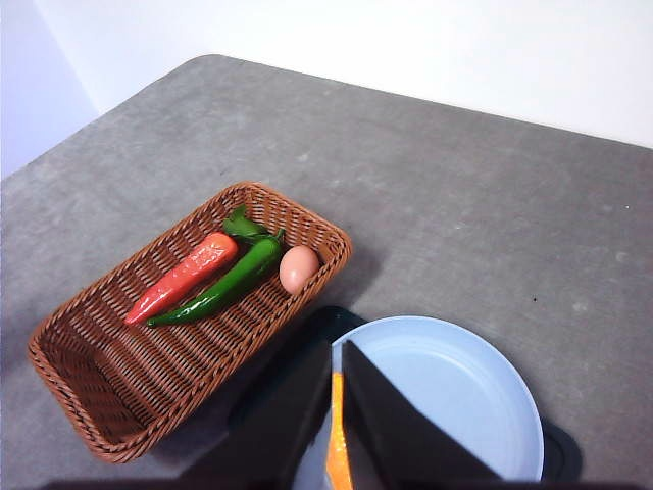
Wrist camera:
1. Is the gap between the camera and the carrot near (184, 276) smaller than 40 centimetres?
no
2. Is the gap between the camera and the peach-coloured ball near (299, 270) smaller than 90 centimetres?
yes
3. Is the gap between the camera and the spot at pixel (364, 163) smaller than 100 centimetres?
yes
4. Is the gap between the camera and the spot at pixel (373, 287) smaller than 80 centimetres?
yes
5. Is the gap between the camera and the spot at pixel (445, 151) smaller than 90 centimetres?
yes
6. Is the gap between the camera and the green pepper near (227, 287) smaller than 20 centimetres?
no
